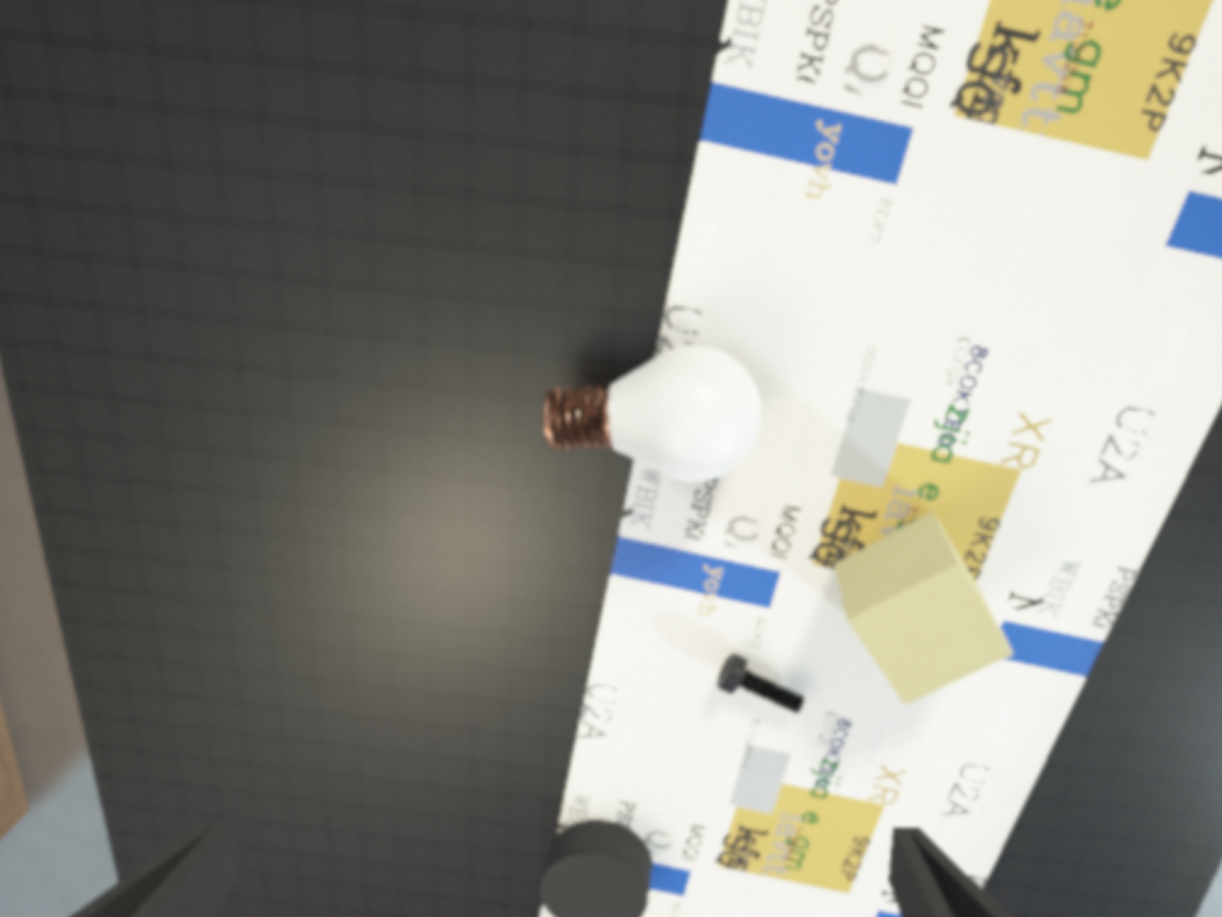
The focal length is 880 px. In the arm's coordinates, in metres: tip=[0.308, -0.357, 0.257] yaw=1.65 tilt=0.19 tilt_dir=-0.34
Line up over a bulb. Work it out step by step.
Bulb: pixel (665, 414)
Where the gripper would land: (684, 328)
Offset right in the picture: about -0.004 m
Offset up in the picture: about -0.021 m
Picture right, in the arm's axes = (cos(yaw), sin(yaw)) = (cos(1.65), sin(1.65)) = (-0.079, 0.997)
Picture up, in the arm's axes = (-sin(yaw), cos(yaw)) = (-0.997, -0.079)
Move = offset right * picture right + offset up * picture up = -0.004 * (-0.079, 0.997) + (-0.021) * (-0.997, -0.079) = (0.021, -0.002) m
New position = tip + move = (0.308, -0.357) + (0.021, -0.002) = (0.329, -0.359) m
Length of the move = sqrt(0.021^2 + (-0.002)^2) = 0.021 m
Lined up before the move (within 0.02 m)? 0.021 >= 0.02, so no
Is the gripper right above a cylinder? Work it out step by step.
Cylinder: pixel (597, 876)
Where the gripper would land: (684, 328)
Offset right in the picture: about -0.037 m
Offset up in the picture: about -0.283 m
Picture right, in the arm's axes = (cos(yaw), sin(yaw)) = (cos(1.65), sin(1.65)) = (-0.079, 0.997)
Picture up, in the arm's axes = (-sin(yaw), cos(yaw)) = (-0.997, -0.079)
Move = offset right * picture right + offset up * picture up = -0.037 * (-0.079, 0.997) + (-0.283) * (-0.997, -0.079) = (0.285, -0.015) m
New position = tip + move = (0.308, -0.357) + (0.285, -0.015) = (0.593, -0.372) m
Length of the move = sqrt(0.285^2 + (-0.015)^2) = 0.285 m
Lined up (within 0.02 m)? 0.285 >= 0.02, so no
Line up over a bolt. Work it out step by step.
Bolt: pixel (756, 685)
Where the gripper would land: (684, 328)
Offset right in the picture: about 0.039 m
Offset up in the picture: about -0.167 m
Picture right, in the arm's axes = (cos(yaw), sin(yaw)) = (cos(1.65), sin(1.65)) = (-0.079, 0.997)
Picture up, in the arm's axes = (-sin(yaw), cos(yaw)) = (-0.997, -0.079)
Move = offset right * picture right + offset up * picture up = 0.039 * (-0.079, 0.997) + (-0.167) * (-0.997, -0.079) = (0.163, 0.052) m
New position = tip + move = (0.308, -0.357) + (0.163, 0.052) = (0.471, -0.305) m
Length of the move = sqrt(0.163^2 + 0.052^2) = 0.171 m
Lined up before the move (within 0.02 m)? 0.171 >= 0.02, so no
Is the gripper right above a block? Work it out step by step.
Block: pixel (920, 610)
Where the gripper would land: (684, 328)
Offset right in the picture: about 0.099 m
Offset up in the picture: about -0.099 m
Picture right, in the arm's axes = (cos(yaw), sin(yaw)) = (cos(1.65), sin(1.65)) = (-0.079, 0.997)
Picture up, in the arm's axes = (-sin(yaw), cos(yaw)) = (-0.997, -0.079)
Move = offset right * picture right + offset up * picture up = 0.099 * (-0.079, 0.997) + (-0.099) * (-0.997, -0.079) = (0.091, 0.107) m
New position = tip + move = (0.308, -0.357) + (0.091, 0.107) = (0.399, -0.250) m
Length of the move = sqrt(0.091^2 + 0.107^2) = 0.140 m
Lined up (within 0.02 m)? 0.140 >= 0.02, so no
